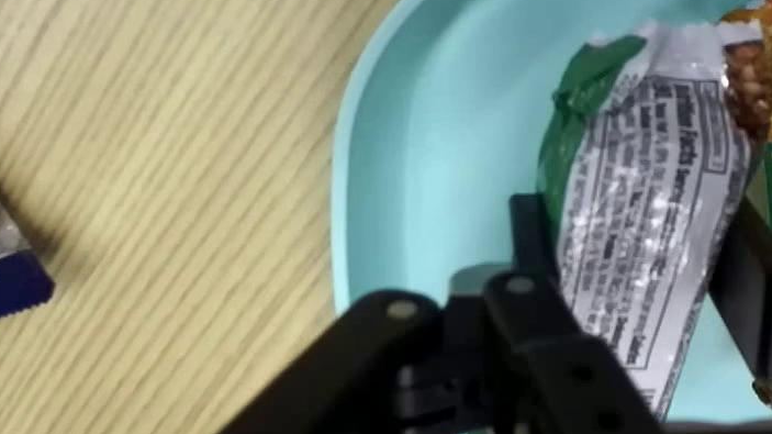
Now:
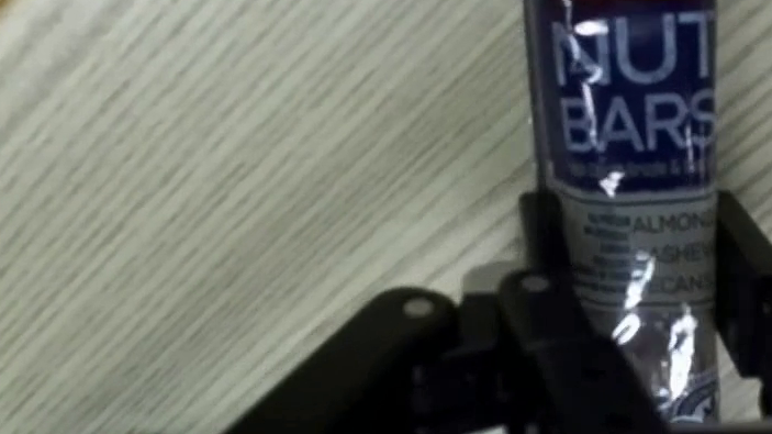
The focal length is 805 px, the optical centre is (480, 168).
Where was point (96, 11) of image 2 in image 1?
out of view
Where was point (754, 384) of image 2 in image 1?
on the gripper
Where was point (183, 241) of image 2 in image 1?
out of view
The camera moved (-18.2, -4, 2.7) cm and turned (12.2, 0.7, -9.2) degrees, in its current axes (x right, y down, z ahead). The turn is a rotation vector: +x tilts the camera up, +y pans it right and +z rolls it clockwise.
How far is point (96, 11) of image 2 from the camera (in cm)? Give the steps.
Match in image 1: out of view, so can't triangulate
Depth by eye ≈ 17.6 cm
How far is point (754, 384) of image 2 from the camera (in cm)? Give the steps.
Match in image 1: it moves with the camera, so can't triangulate
Depth by eye ≈ 11.1 cm
